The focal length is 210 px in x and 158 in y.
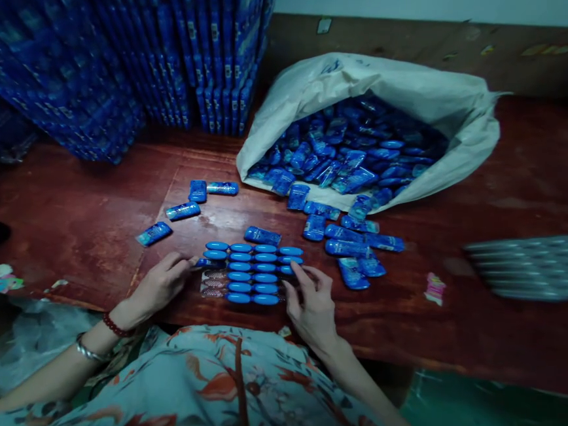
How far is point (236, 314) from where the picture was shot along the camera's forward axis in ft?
1.159

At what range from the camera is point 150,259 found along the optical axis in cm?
34.3

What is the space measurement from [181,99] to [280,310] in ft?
1.994

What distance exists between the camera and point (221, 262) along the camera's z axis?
0.346m

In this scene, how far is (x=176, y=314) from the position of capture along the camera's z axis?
1.064ft

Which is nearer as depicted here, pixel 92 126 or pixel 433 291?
pixel 92 126

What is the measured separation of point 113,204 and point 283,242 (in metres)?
0.383

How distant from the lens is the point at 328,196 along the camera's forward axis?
48.7 cm

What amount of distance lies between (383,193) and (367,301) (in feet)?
0.897

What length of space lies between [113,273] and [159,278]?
172 mm

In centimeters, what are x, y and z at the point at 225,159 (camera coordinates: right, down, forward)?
(-14.5, -17.7, 49.3)

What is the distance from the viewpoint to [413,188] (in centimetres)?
47.1

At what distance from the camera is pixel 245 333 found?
1.047 feet

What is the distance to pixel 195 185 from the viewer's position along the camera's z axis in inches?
16.58

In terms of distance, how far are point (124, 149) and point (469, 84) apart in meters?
0.643

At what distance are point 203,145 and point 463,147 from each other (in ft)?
1.635

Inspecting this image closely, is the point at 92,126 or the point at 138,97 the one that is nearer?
the point at 92,126

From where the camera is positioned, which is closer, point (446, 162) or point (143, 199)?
point (143, 199)

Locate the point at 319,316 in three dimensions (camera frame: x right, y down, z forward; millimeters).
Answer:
(43, 188, 311)

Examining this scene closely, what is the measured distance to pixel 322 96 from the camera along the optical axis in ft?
1.246

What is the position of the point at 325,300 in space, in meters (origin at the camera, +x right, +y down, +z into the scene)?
(0.052, 0.162, 0.320)
